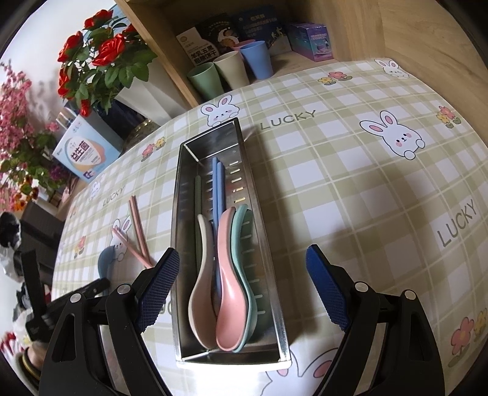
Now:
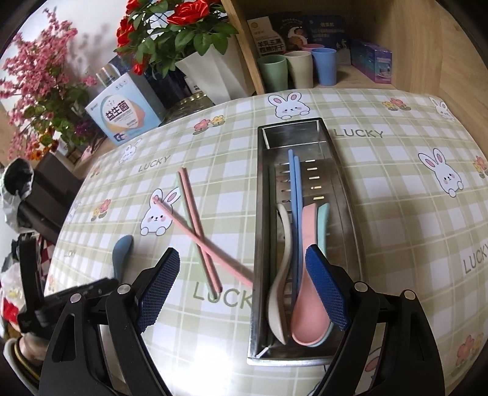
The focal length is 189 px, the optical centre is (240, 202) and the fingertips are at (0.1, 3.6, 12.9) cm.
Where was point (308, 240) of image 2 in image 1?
[221, 246]
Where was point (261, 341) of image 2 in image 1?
[191, 347]
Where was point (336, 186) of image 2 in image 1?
[250, 185]
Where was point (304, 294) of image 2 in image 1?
[226, 301]
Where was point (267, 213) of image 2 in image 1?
[192, 225]
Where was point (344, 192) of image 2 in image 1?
[254, 190]
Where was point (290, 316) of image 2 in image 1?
[216, 322]
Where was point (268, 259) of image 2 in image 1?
[194, 270]
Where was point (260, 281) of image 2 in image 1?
[176, 291]
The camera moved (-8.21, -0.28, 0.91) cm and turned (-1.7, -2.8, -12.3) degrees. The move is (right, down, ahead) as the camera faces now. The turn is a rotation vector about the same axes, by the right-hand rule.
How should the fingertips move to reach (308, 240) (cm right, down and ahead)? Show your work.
Same point in image 1: (221, 246)
Lens distortion: small
Corrected for the turn = (221, 246) rotated by (1.7, 2.8, 12.3) degrees = (222, 236)
Parallax in x = 222 - 308 = -86 px
Pixels from centre = 222 - 240 = -18 px
Depth = (focal length * move right - pixels from centre * move ahead) / parallax = (189 * (-8.21) - (-18) * 0.91) / (-86) = (-1551.69 - (-16.38)) / (-86) = -1535.31 / (-86) = 17.9 cm
Right of the camera ≈ 6.8 cm
Down from the camera ≈ 3.8 cm
Offset = (right, down, depth) - fingertips = (6.8, 3.8, 17.9) - (0.1, 3.6, 12.9) = (6.7, 0.2, 5.0) cm
Between the fingers? no
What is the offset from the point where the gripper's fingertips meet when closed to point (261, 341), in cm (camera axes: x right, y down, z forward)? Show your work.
Same point in image 1: (191, 347)
Lens distortion: too large to triangulate
Estimated depth ≈ 12.4 cm
Right of the camera ≈ 1.7 cm
Down from the camera ≈ 11.5 cm
Offset = (right, down, depth) - fingertips = (1.7, 11.5, 12.4) - (0.1, 3.6, 12.9) = (1.6, 7.9, -0.5) cm
Between the fingers? no
